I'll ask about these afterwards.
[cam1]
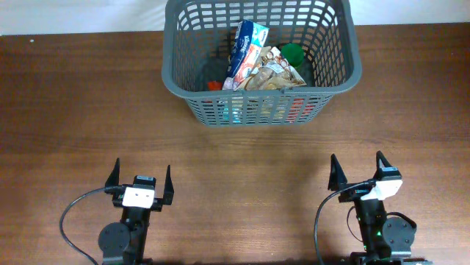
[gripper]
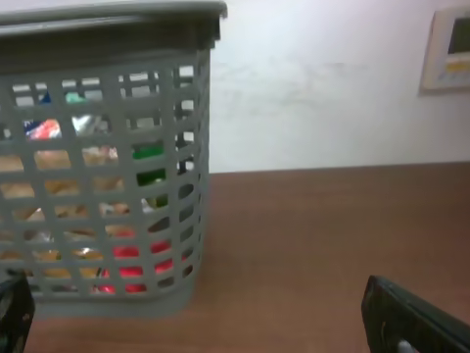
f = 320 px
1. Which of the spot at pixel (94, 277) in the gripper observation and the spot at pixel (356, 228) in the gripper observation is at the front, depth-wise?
the spot at pixel (94, 277) in the gripper observation
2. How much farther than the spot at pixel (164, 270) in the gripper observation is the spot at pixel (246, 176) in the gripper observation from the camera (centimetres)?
approximately 31.7 cm
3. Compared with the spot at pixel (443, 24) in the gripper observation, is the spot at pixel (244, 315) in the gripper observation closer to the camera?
yep
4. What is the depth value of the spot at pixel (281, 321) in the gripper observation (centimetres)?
approximately 31.6 cm
